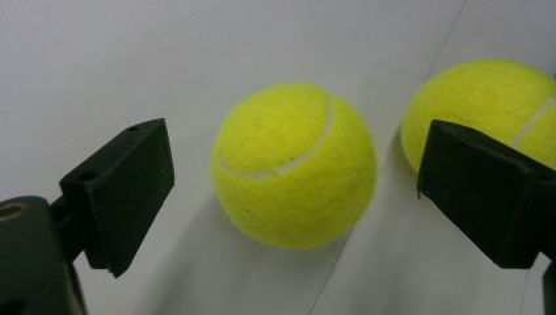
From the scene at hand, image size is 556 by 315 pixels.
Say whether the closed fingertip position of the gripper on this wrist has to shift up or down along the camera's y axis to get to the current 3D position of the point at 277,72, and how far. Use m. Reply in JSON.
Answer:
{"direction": "up", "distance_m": 0.048}

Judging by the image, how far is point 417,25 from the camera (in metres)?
0.211

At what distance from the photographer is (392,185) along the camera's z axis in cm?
16.0

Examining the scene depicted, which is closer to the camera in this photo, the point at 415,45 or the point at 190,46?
the point at 190,46

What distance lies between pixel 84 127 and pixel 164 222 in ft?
0.218

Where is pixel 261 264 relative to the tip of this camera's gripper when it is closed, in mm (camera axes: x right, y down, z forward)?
(-12, 55, 27)

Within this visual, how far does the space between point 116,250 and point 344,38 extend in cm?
18.6

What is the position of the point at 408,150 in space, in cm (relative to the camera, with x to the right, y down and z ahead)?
(6.6, -0.4, 14.3)

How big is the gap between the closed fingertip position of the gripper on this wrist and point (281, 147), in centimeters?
1.9

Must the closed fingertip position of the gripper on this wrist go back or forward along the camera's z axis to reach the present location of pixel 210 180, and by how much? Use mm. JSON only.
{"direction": "forward", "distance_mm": 38}

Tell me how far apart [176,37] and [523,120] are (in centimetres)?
18.2

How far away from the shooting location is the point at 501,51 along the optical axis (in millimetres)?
212

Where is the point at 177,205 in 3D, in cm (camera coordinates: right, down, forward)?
(-4.9, 2.3, 13.9)

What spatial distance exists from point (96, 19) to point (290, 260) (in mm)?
182

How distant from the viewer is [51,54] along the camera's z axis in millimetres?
160

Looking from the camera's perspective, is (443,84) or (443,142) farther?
(443,84)

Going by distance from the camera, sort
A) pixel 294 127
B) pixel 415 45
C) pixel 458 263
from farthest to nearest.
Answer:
pixel 415 45
pixel 458 263
pixel 294 127

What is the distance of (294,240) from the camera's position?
9.8 centimetres

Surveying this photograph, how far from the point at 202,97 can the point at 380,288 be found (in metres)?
0.138

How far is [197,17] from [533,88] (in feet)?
0.596

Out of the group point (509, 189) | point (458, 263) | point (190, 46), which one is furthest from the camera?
point (190, 46)

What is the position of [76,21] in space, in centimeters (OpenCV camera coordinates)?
(-12.2, -8.2, 17.0)

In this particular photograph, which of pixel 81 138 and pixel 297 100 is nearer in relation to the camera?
pixel 297 100

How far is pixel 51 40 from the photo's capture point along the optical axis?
0.163 meters

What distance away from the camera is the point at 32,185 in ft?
0.434

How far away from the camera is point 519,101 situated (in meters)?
0.109

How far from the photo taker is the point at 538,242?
0.201 ft
